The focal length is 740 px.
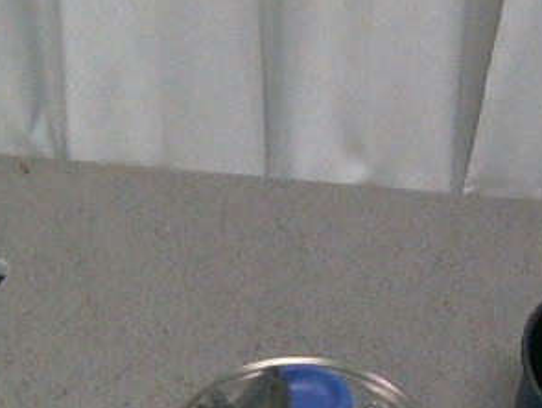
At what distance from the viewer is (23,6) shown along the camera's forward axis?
723mm

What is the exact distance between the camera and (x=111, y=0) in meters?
0.691

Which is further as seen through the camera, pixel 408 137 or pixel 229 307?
pixel 408 137

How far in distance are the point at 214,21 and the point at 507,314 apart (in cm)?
36.2

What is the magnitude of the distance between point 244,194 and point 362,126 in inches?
5.15

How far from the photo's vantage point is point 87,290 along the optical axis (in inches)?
23.23

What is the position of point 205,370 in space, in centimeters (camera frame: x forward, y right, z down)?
(50.7, -4.4, 11.4)

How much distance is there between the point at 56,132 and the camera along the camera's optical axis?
78.6cm

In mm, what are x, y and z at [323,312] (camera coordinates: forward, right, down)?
(559, 41, 83)

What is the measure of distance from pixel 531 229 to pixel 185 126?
34.6 cm

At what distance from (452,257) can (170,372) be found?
0.263 metres

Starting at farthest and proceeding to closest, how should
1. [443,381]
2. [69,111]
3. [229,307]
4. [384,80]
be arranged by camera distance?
[69,111], [384,80], [229,307], [443,381]

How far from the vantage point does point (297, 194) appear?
0.718 meters

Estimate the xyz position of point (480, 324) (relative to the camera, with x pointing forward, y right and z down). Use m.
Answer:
(0.545, 0.160, 0.091)

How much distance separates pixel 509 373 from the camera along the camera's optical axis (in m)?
0.495

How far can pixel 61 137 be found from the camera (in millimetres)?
787

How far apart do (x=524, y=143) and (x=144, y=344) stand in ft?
1.286

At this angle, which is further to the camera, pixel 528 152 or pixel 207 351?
pixel 528 152

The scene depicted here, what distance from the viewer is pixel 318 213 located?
0.690 m

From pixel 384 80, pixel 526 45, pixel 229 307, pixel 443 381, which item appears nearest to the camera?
pixel 443 381

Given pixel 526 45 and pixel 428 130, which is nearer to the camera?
pixel 526 45

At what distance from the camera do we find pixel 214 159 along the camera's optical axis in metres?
0.751
